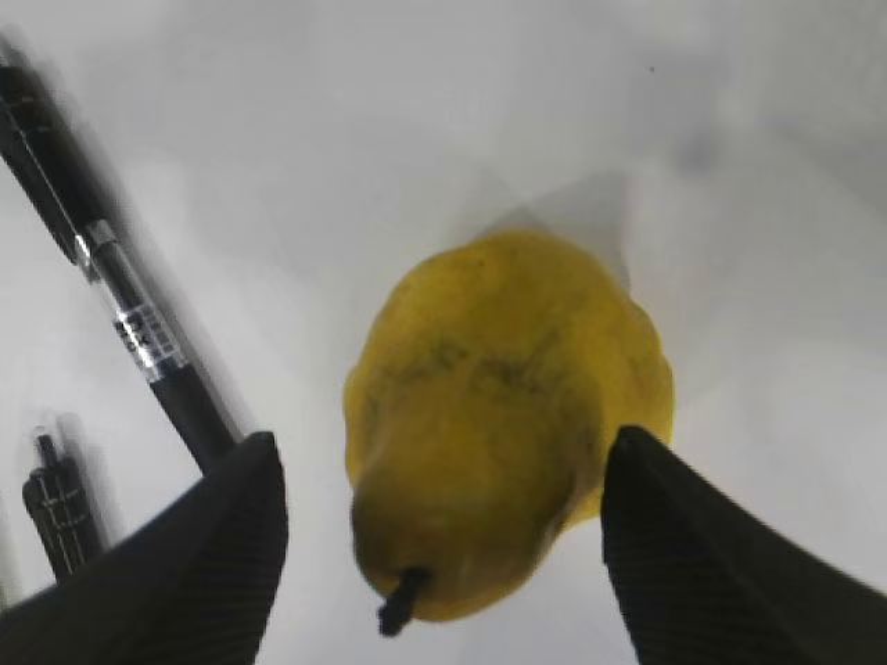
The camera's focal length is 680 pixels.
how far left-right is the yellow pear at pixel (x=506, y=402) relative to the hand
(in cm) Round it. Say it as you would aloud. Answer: Right one centimetre
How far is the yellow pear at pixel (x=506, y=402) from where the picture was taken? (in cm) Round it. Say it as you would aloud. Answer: Twelve centimetres
